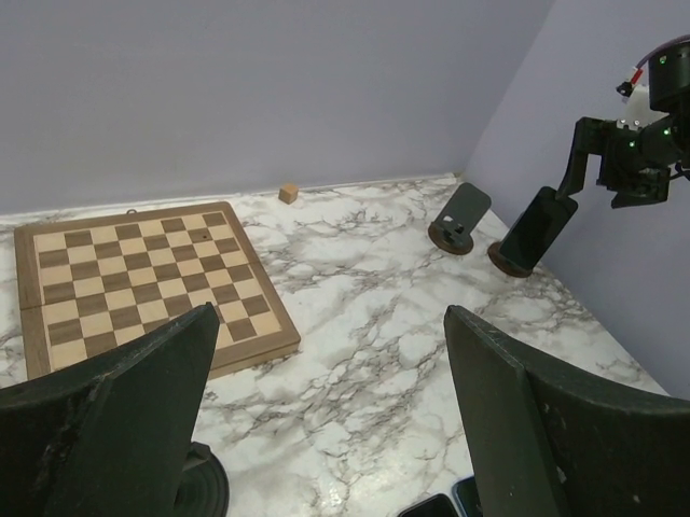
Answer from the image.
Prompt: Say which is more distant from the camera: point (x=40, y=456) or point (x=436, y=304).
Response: Point (x=436, y=304).

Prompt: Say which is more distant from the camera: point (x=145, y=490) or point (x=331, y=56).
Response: Point (x=331, y=56).

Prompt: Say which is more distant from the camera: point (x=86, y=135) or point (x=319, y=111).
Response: Point (x=319, y=111).

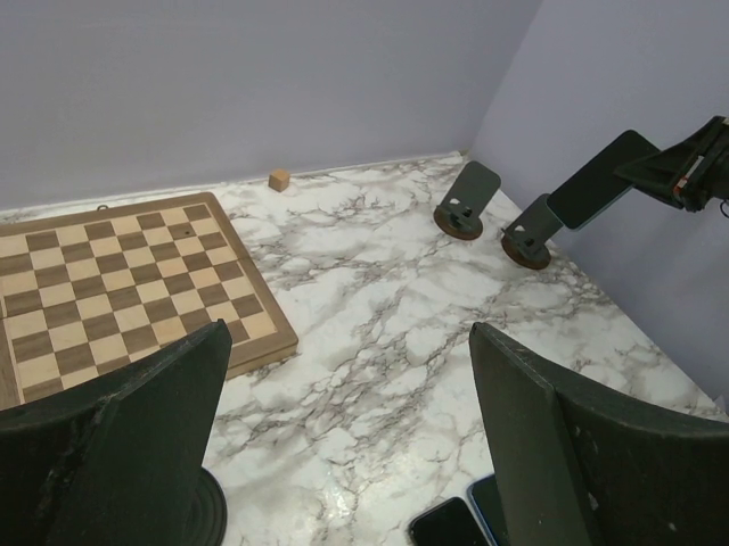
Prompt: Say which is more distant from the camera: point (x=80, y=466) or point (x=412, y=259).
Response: Point (x=412, y=259).

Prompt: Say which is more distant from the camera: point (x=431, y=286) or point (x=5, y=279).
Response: Point (x=431, y=286).

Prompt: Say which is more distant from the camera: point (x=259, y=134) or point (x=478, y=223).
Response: Point (x=478, y=223).

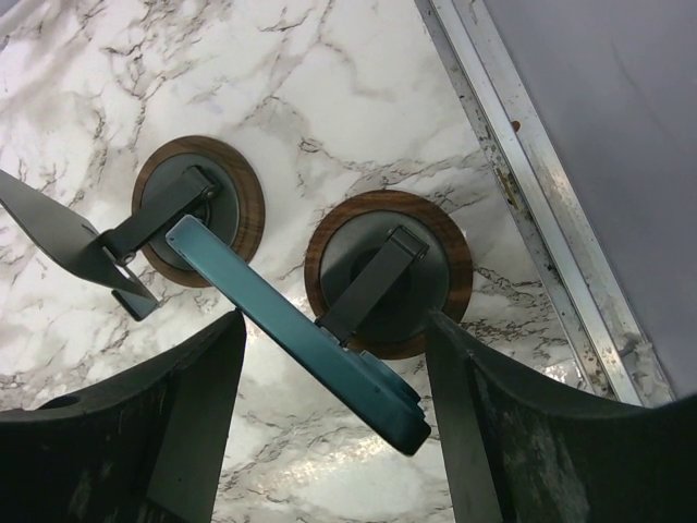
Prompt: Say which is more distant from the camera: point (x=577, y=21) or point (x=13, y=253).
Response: Point (x=13, y=253).

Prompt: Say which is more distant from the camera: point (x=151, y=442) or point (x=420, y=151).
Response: Point (x=420, y=151).

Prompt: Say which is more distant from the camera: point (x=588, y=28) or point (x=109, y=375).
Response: Point (x=109, y=375).

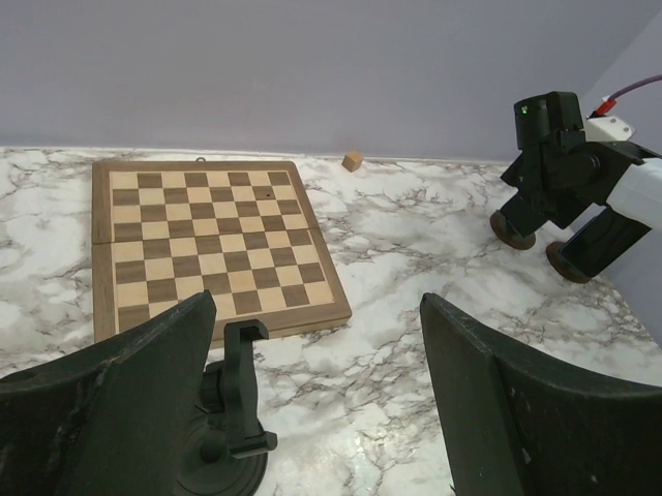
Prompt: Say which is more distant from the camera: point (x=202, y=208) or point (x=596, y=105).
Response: Point (x=596, y=105).

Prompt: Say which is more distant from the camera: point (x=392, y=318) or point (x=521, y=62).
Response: Point (x=521, y=62).

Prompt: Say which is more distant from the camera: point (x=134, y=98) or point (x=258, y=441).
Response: Point (x=134, y=98).

